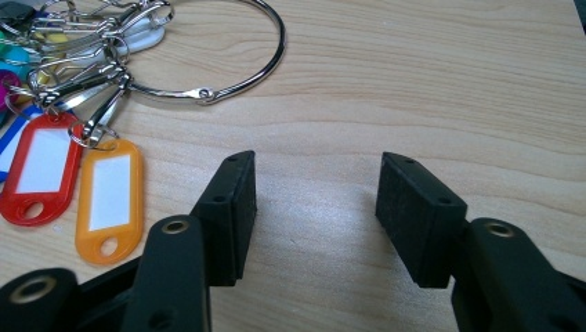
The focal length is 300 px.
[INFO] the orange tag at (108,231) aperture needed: 0.9in
